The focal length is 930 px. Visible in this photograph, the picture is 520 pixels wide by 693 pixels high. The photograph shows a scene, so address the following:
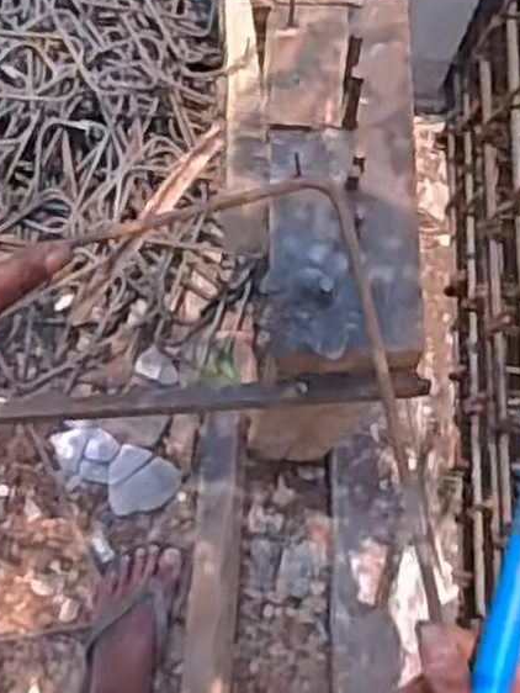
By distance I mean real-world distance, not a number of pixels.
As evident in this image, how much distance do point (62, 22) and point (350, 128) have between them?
2.919 ft

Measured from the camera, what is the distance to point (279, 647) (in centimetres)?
147.0

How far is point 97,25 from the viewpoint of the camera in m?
1.54

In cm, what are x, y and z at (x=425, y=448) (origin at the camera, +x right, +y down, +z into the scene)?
(25.3, 15.1, 147.4)

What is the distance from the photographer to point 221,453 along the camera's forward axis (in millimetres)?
1462

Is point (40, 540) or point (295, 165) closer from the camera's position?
point (295, 165)

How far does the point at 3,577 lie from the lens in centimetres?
143.5

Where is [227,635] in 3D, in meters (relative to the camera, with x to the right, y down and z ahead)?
(-0.049, 0.415, 1.427)

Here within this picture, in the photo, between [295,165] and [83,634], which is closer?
[295,165]

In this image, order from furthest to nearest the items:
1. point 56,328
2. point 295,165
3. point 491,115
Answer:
point 56,328
point 491,115
point 295,165

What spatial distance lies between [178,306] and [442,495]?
50.2 centimetres

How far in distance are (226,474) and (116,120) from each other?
23.07 inches

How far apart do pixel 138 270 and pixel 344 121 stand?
773 millimetres

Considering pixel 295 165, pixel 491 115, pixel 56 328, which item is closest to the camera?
pixel 295 165

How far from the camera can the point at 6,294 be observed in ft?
1.71

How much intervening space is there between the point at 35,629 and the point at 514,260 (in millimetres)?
868

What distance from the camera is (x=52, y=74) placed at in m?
1.47

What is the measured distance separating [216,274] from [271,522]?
0.40m

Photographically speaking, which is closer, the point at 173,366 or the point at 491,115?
the point at 491,115

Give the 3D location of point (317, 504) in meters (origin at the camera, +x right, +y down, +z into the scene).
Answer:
(0.088, 0.242, 1.503)

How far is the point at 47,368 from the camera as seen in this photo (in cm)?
148.4

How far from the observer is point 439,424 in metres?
1.48

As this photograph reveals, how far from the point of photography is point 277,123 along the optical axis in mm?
778
